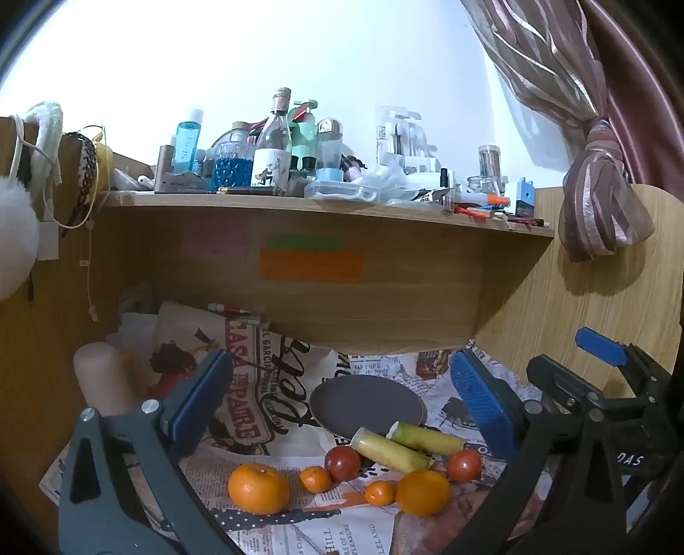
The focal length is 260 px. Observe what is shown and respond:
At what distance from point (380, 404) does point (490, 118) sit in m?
0.753

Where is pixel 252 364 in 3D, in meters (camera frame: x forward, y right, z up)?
(0.407, -0.151, -0.151)

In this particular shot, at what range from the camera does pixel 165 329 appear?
0.355 metres

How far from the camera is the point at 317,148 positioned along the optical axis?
39.1 cm

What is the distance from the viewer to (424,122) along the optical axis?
0.518 metres

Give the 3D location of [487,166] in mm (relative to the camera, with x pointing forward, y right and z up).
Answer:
(478, 318, 239)

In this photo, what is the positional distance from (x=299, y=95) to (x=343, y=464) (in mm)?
653

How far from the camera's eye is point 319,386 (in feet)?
1.479

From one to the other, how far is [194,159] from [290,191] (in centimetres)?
21.2

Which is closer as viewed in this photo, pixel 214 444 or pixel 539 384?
pixel 539 384

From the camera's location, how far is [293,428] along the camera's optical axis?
13.90 inches

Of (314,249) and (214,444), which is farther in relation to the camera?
(314,249)

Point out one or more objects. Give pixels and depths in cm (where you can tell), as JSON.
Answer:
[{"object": "beige cylinder", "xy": [101, 380]}, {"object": "wooden shelf", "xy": [334, 205], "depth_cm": 29.5}, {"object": "dark round plate", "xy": [367, 402], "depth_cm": 43.4}]

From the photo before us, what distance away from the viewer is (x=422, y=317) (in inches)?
22.92

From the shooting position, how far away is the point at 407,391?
0.449 m

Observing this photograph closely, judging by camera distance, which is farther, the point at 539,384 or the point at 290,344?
the point at 290,344

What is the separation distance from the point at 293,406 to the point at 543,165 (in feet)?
2.290

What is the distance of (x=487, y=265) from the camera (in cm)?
56.8
